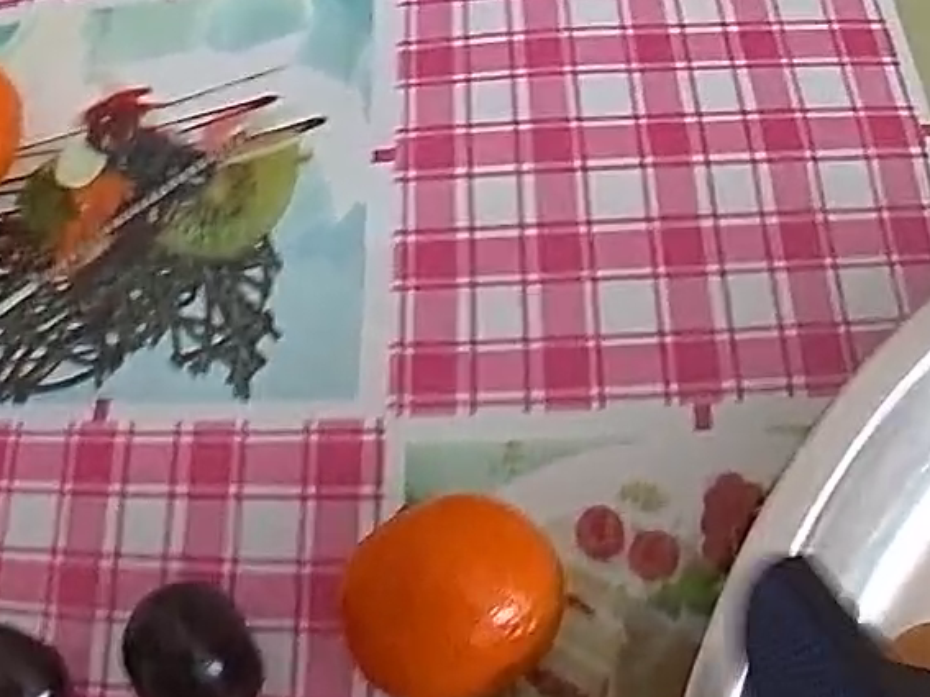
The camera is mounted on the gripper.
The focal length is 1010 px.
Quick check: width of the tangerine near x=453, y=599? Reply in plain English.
Best guess: 36 millimeters.

